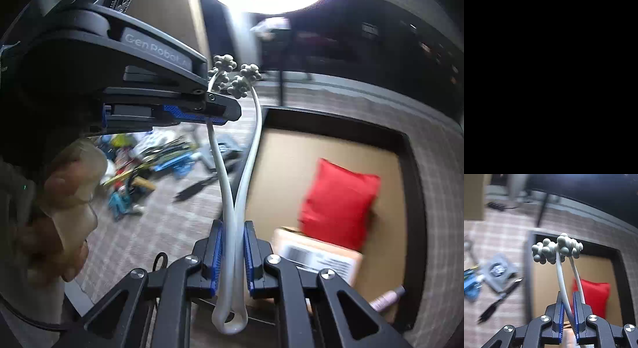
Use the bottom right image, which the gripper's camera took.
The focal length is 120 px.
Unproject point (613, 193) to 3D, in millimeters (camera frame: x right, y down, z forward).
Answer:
(257, -298, 409)

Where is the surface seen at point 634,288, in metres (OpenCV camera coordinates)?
(0.345, 0.115, 0.403)

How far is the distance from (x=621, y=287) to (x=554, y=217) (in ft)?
1.102

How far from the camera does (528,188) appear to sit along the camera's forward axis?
0.384 meters

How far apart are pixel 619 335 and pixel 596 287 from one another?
0.233m

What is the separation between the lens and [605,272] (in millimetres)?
376

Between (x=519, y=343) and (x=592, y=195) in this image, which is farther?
(x=592, y=195)

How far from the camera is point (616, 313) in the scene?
12.58 inches

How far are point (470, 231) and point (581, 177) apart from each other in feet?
1.324

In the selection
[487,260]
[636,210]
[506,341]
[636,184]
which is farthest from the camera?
[636,210]

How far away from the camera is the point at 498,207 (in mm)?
330

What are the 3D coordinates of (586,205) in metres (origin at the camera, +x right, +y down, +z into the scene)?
(0.152, -0.249, 0.476)

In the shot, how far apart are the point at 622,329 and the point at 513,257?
27.7 cm

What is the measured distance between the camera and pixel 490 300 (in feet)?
0.761

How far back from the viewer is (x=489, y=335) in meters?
0.197

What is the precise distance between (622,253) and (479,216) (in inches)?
22.08

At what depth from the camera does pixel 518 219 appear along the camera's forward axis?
34.5 cm

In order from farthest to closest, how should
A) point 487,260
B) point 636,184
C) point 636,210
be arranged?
1. point 636,210
2. point 636,184
3. point 487,260

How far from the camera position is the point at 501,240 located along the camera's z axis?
11.82 inches

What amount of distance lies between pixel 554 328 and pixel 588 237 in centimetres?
39.7

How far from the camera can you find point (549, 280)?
299mm

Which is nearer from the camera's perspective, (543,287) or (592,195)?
(543,287)
